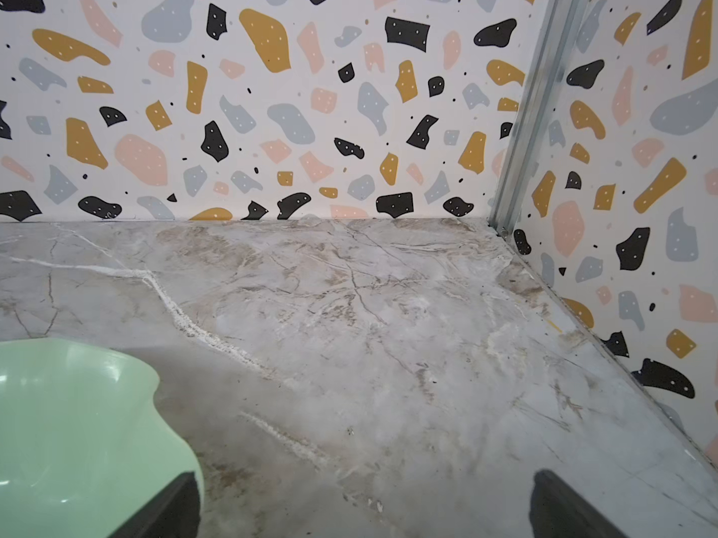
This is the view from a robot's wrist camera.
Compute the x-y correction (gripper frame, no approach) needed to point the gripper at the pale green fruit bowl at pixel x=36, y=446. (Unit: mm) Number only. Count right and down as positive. (-172, 59)
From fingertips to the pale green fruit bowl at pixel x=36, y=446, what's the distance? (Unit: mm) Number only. 194
